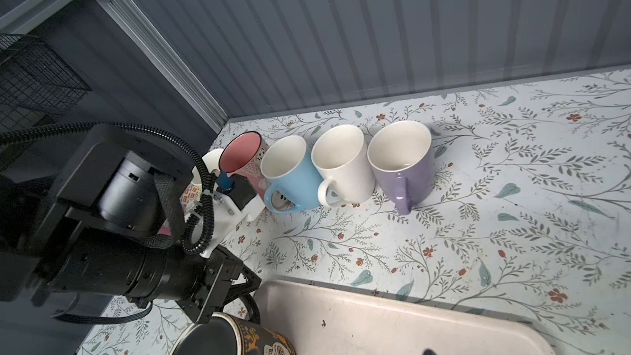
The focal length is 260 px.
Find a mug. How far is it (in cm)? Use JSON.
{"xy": [399, 151], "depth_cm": 40.9}
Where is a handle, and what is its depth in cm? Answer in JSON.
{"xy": [402, 201], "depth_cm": 33.8}
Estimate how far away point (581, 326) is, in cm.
25.5
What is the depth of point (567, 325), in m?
0.259
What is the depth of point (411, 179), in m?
0.340
